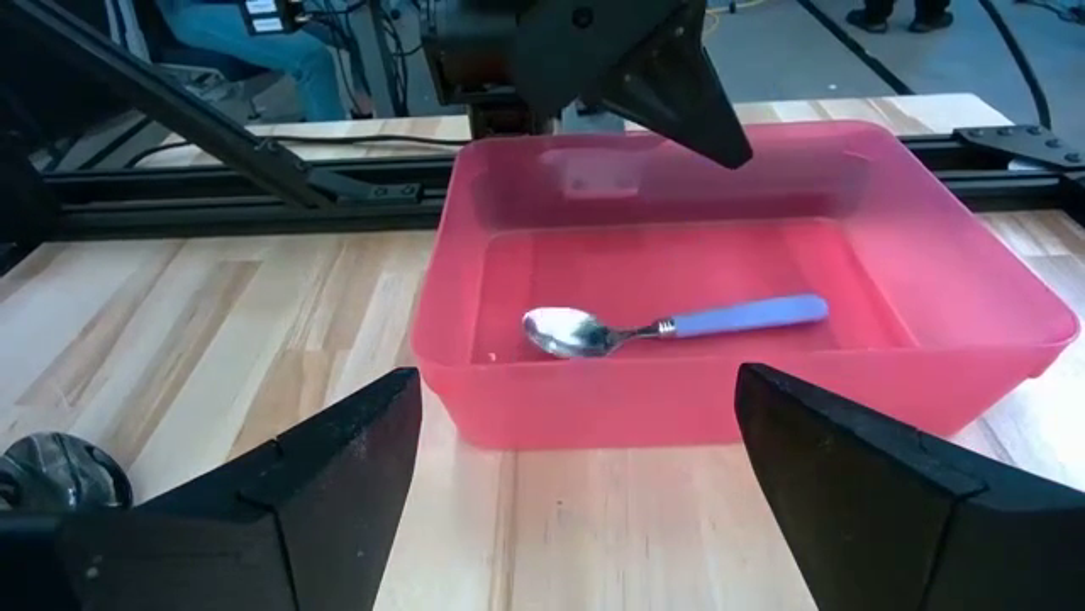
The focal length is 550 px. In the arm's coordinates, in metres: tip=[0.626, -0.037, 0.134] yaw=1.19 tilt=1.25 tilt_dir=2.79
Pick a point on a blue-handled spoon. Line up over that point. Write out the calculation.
Blue-handled spoon: at (680, 323)
Where the gripper would land: below the image
Error right in the image ≈ 0.052 m
Error up in the image ≈ 0.146 m
Image right, in the arm's axes = (cos(yaw), sin(yaw)) = (cos(1.19), sin(1.19)) = (0.372, 0.928)
Image up, in the arm's axes = (-sin(yaw), cos(yaw)) = (-0.928, 0.372)
Move = error right × image right + error up × image up = 0.052 × (0.372, 0.928) + 0.146 × (-0.928, 0.372) = (-0.116, 0.103) m
New position = tip + move = (0.626, -0.037) + (-0.116, 0.103) = (0.510, 0.066) m
Length of the move = √((-0.116)² + 0.103²) = 0.155 m
Already lined up (within 0.02 m)? 0.155 ≥ 0.02, so no
